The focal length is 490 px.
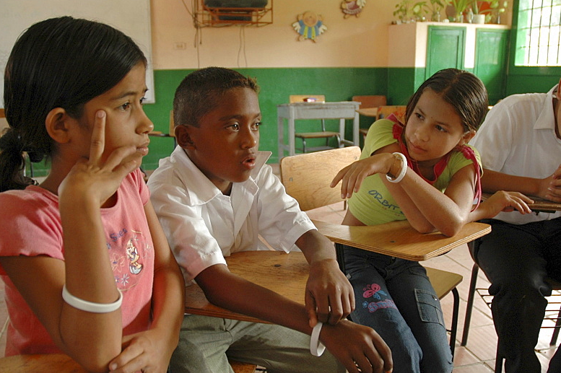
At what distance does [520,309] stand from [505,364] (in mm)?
210

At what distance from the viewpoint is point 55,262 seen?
77 centimetres

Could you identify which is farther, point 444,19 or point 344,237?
point 444,19

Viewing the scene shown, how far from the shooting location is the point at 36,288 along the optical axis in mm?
751

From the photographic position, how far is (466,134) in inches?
60.1

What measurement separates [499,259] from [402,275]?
41 centimetres

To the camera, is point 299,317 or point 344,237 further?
point 344,237

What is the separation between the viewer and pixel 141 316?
0.99 m

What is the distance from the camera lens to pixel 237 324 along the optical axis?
120 centimetres

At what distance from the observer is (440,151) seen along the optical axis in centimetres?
150

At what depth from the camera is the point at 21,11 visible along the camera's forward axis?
593 centimetres

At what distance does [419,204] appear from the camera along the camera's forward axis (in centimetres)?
138

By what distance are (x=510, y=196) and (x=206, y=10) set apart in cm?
577

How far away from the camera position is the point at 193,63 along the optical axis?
6.67 m

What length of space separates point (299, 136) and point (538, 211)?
14.8ft

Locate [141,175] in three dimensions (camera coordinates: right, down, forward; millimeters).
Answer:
(-316, -24, 1108)

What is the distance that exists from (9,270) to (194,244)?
1.41ft

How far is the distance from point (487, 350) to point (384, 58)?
5.95 m

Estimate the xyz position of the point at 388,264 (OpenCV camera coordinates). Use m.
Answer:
(0.33, 0.24, 1.52)

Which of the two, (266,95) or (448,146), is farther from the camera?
(266,95)

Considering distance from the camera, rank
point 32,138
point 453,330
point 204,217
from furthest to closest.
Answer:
point 453,330 → point 204,217 → point 32,138

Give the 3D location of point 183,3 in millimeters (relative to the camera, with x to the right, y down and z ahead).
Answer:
(-1273, -2380, 6472)

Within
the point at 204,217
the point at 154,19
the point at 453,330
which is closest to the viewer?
the point at 204,217
